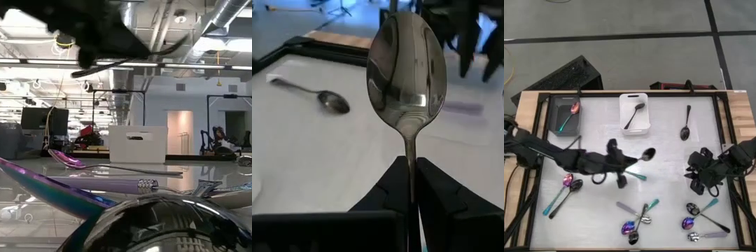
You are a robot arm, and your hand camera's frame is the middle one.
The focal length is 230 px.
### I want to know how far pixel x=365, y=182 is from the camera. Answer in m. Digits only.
0.313

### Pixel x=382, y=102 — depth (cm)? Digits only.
10.2

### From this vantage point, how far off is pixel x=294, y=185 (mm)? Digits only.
307

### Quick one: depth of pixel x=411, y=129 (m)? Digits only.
0.099

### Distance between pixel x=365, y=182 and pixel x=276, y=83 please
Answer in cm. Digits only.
32.4

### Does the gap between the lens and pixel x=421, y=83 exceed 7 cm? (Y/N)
Y

